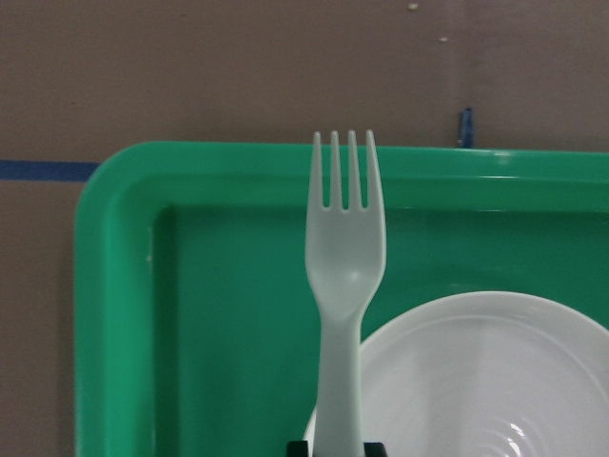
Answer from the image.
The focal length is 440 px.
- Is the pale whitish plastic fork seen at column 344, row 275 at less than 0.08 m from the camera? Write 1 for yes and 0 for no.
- 0
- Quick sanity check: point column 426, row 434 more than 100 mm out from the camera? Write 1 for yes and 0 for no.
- 1
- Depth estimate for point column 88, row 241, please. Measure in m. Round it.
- Estimated at 0.19 m.
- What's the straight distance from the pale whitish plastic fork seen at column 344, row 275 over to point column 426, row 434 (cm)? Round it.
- Estimated: 12 cm.
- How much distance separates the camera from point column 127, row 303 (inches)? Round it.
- Point column 127, row 303 sits about 8 in away.
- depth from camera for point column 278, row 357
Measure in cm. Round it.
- Estimated at 22 cm.
